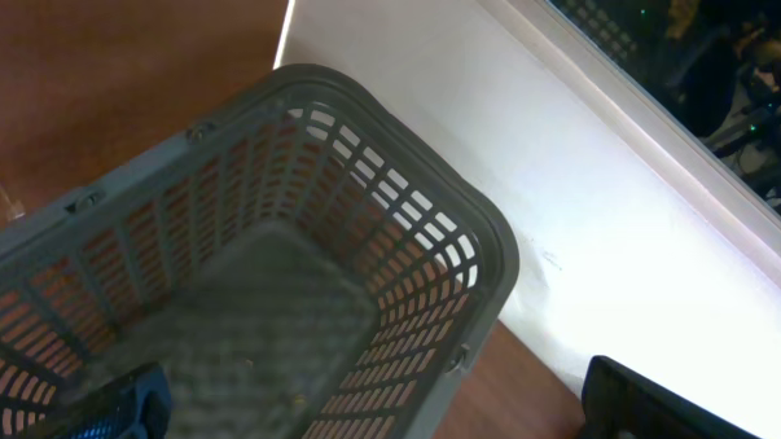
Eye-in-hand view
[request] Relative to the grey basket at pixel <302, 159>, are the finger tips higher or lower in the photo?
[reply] lower
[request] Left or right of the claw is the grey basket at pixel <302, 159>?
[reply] left
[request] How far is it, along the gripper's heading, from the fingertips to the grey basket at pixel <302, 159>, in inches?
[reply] around 17 in
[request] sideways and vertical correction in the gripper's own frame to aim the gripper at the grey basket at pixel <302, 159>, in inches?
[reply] left 4 in, down 3 in
